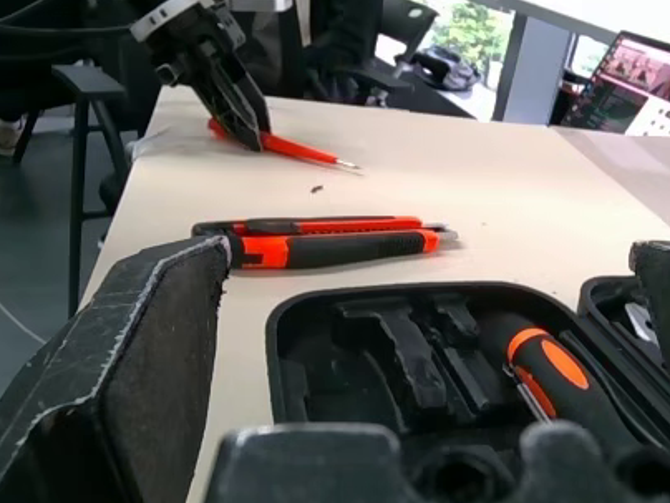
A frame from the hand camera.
How far are the surface at (276, 366) and the surface at (72, 377) from each other, in mm?
=> 190
The surface at (528, 404) is how far from the surface at (402, 266), in mm?
=> 139
Looking at this photo, is the surface at (402, 266) farther from the camera than the surface at (599, 148)? True or false?
=> false
